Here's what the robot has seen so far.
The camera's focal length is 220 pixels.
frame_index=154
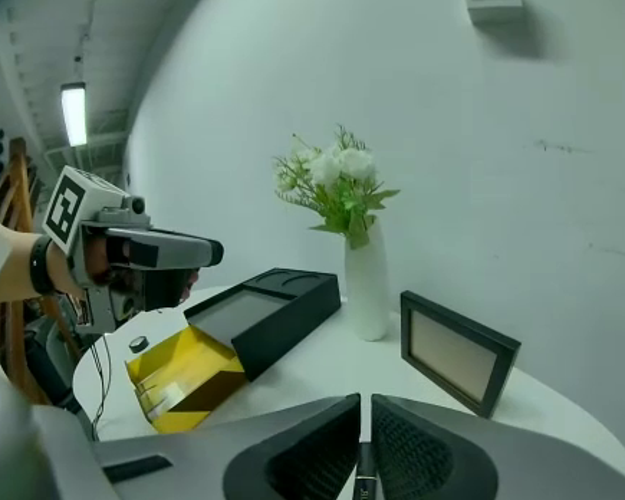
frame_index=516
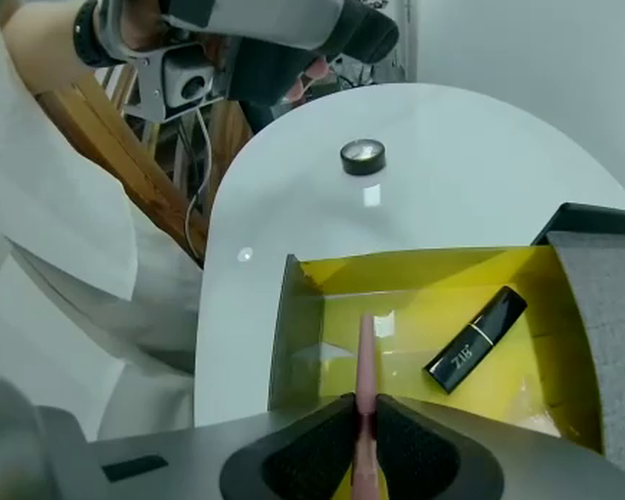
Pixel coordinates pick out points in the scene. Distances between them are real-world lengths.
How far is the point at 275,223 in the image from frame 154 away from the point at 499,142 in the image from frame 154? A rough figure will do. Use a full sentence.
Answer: distance from the point at 275,223 in the image from frame 154 to the point at 499,142 in the image from frame 154 is roughly 564 millimetres
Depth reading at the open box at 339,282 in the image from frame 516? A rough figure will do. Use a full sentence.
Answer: The open box at 339,282 in the image from frame 516 appears at a camera distance of 137 millimetres.
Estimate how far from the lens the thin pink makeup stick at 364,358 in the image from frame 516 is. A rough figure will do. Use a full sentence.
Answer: Seen from the camera, the thin pink makeup stick at 364,358 in the image from frame 516 lies at a depth of 116 millimetres.
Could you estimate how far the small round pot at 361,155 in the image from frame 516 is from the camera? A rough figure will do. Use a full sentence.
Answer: The small round pot at 361,155 in the image from frame 516 lies at roughly 223 millimetres from the camera.
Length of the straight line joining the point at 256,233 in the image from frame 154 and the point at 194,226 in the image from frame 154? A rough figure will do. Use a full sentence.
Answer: The 3D distance between the point at 256,233 in the image from frame 154 and the point at 194,226 in the image from frame 154 comes to 565 millimetres.
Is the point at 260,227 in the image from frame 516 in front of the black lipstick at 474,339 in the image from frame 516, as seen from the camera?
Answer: No.
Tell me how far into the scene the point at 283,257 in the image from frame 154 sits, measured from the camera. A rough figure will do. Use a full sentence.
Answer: The point at 283,257 in the image from frame 154 is at a depth of 659 millimetres.
